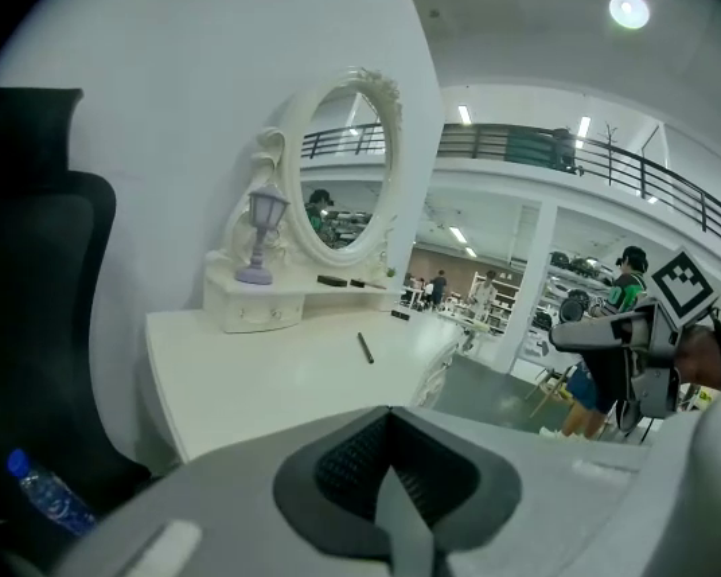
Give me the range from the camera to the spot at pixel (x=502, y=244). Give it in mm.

3374 millimetres, roughly.

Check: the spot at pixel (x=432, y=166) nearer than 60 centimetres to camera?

No

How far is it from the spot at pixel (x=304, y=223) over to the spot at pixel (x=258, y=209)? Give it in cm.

It's about 18.3 centimetres.

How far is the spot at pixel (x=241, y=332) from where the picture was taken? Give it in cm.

Depth: 35.2 centimetres.

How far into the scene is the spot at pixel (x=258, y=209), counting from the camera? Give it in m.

That's 0.346 metres.

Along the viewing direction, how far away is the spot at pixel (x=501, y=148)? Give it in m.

I'd estimate 2.381 metres.

